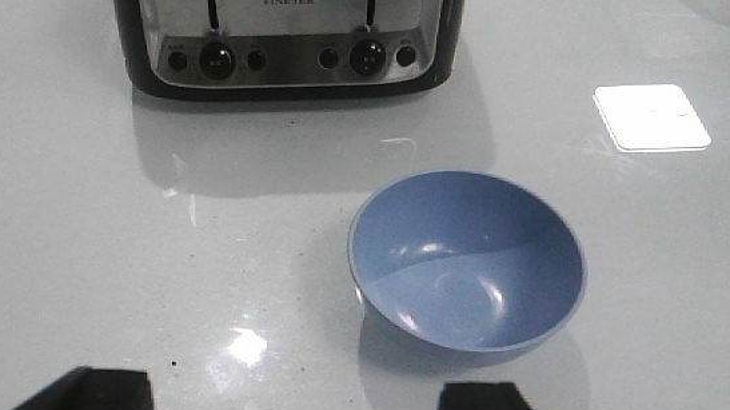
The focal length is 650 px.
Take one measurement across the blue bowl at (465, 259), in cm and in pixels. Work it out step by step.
Real size ≈ 13.2 cm
Edges: (349, 247), (583, 276)
Apparent size = sqrt((583 - 349)^2 + (276 - 247)^2) = 236 px
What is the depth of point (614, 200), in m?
0.475
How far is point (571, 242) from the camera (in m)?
0.384
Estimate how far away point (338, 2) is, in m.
0.470
